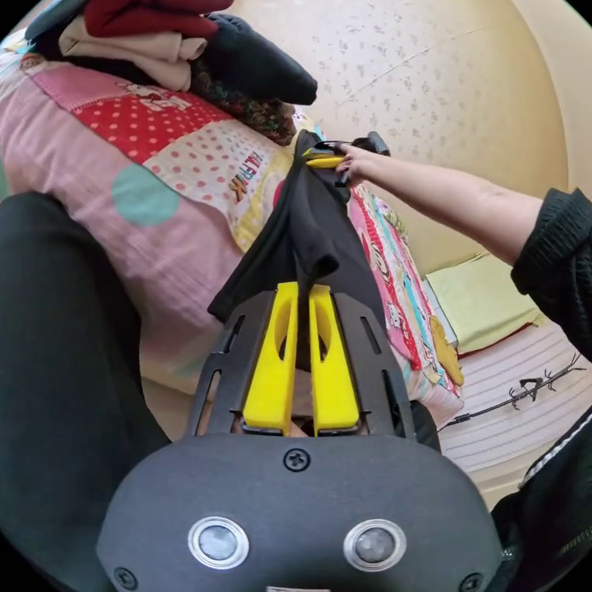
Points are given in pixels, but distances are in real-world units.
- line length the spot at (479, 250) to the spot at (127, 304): 3133 mm
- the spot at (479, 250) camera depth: 2073 mm
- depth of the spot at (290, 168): 522 mm
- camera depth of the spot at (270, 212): 327 mm
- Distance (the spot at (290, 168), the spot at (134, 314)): 501 mm
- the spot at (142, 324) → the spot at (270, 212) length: 248 mm
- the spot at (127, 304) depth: 212 mm
